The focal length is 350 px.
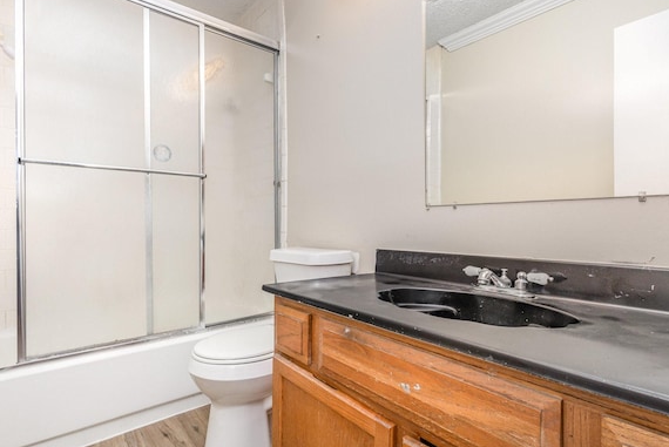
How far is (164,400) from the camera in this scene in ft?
5.57

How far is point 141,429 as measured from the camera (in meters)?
1.62

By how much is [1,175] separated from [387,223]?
2.32 metres

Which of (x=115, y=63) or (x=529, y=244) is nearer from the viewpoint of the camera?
(x=529, y=244)

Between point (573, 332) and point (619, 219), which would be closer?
point (573, 332)

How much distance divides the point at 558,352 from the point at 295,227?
5.64 ft

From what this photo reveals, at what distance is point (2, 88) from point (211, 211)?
143cm

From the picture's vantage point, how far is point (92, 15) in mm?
1798

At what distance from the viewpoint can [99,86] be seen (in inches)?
74.2

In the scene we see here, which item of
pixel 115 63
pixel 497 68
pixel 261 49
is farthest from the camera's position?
pixel 261 49

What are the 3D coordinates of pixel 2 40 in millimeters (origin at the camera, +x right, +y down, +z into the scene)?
(-1917, -1056, 1938)

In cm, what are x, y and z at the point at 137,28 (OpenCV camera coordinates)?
(-110, -109, 191)

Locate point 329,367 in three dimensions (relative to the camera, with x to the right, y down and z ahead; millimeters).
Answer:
(-16, 381, 910)

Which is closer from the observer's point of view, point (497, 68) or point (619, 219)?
point (619, 219)

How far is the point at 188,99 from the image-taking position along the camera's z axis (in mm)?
2123

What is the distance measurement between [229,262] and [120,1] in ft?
5.28

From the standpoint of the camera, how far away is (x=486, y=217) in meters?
1.22

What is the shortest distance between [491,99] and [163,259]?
191cm

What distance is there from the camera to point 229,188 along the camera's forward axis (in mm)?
2379

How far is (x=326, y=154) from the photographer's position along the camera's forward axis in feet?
6.23

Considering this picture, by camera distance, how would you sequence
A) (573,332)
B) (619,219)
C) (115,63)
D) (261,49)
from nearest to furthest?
(573,332) → (619,219) → (115,63) → (261,49)

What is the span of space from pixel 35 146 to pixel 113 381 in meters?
1.18

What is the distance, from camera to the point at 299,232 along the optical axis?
2120mm
